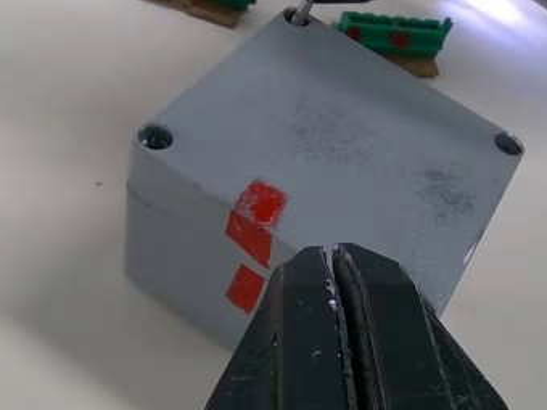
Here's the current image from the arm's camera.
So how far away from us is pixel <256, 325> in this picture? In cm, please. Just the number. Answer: 7.4
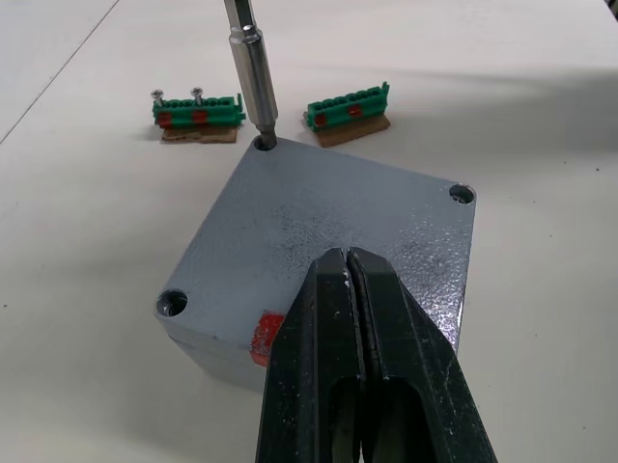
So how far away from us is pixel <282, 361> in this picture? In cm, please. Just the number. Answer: 6.3
